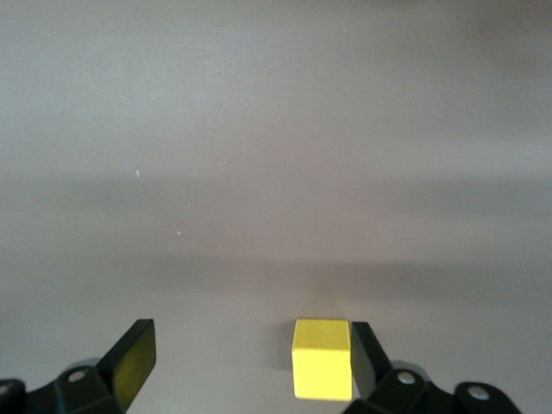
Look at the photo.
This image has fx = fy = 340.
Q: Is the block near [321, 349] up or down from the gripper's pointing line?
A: down
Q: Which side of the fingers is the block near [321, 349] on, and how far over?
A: right by 4.8 centimetres
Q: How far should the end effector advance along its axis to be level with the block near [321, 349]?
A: 10.9 centimetres
